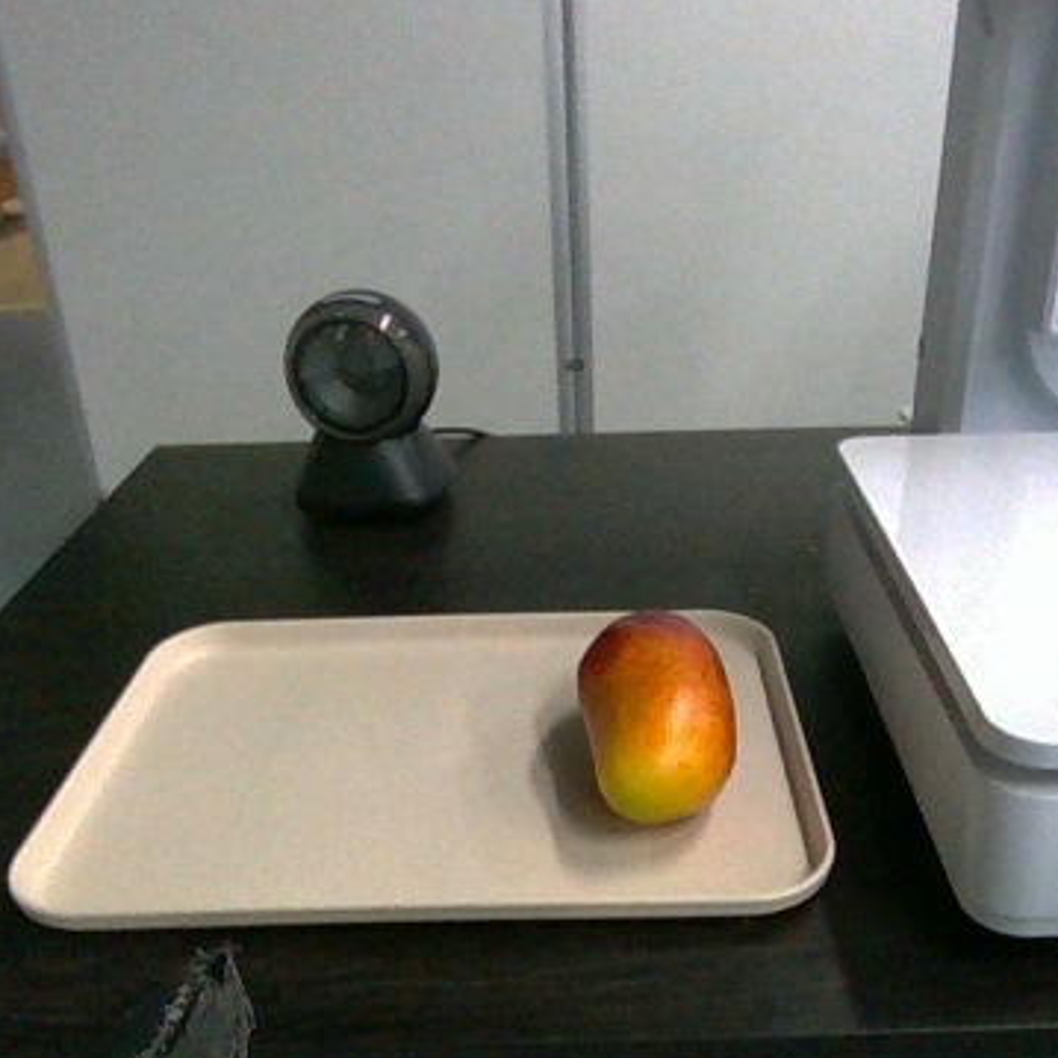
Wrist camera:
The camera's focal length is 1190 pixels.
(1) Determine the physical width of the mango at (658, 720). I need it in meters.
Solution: It measures about 0.057 m.
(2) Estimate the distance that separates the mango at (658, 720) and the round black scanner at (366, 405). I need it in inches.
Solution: About 14.7 in apart.
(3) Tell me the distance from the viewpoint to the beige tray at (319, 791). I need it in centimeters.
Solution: 48.5 cm.
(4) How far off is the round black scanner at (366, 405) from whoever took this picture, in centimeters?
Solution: The camera is 71.9 cm from the round black scanner at (366, 405).
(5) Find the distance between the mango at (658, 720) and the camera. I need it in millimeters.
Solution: 438 mm, roughly.
